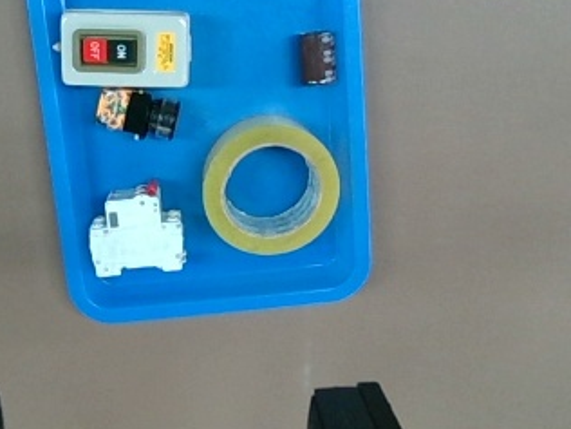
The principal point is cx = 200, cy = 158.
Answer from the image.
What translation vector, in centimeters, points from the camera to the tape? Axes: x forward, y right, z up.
(58.9, 5.4, -6.5)
